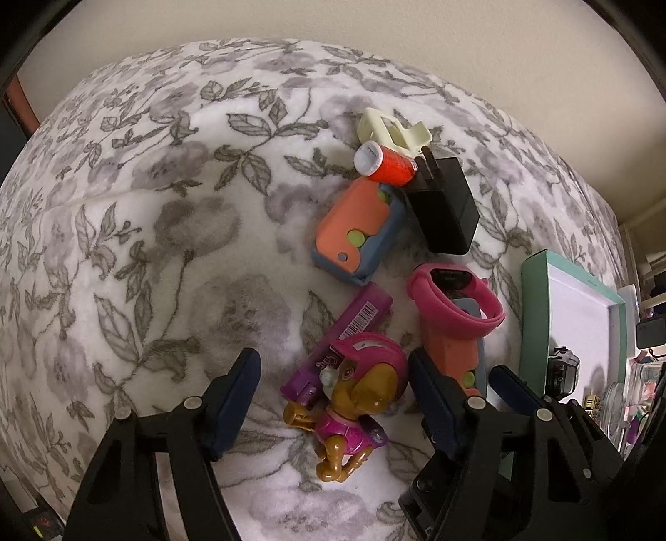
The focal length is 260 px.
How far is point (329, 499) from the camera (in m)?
0.115
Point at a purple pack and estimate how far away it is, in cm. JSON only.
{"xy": [371, 305], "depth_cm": 13.9}
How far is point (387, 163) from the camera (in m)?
0.127
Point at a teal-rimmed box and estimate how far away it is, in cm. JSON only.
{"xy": [549, 275], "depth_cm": 13.8}
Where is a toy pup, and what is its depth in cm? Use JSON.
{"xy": [371, 380], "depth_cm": 9.7}
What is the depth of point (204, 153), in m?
0.165
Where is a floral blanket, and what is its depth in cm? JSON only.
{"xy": [162, 207], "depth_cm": 14.9}
